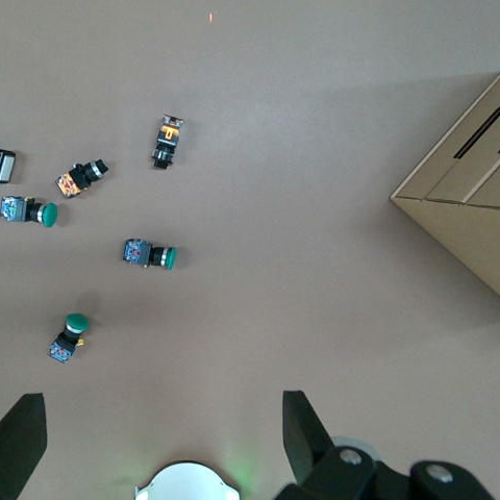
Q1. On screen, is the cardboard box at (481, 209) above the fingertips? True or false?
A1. true

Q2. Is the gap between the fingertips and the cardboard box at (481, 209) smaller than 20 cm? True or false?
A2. false

